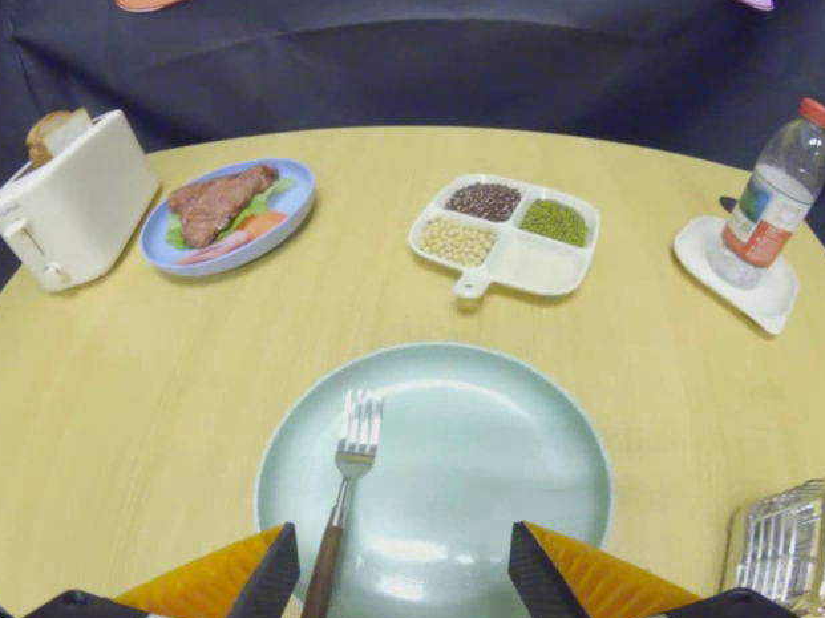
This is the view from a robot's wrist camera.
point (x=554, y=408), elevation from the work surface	2.0 cm
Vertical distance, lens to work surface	26.0 cm
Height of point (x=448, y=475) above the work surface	0.0 cm
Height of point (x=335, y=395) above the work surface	1.8 cm
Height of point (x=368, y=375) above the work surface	1.8 cm
